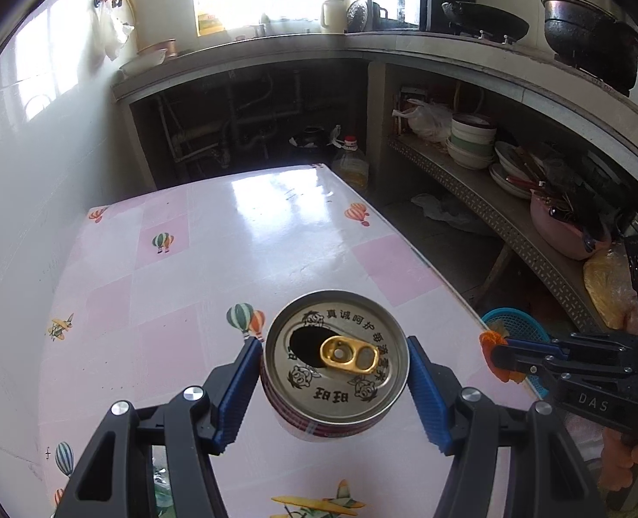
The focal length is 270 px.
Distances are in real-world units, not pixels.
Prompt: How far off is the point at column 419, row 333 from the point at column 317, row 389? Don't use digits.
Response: One hundred seventy-nine millimetres

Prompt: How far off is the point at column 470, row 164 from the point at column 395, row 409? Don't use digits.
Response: Eight hundred one millimetres

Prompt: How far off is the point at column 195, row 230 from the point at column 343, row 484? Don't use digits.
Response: Three hundred seventy-six millimetres

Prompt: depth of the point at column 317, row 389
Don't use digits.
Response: Ninety-three millimetres

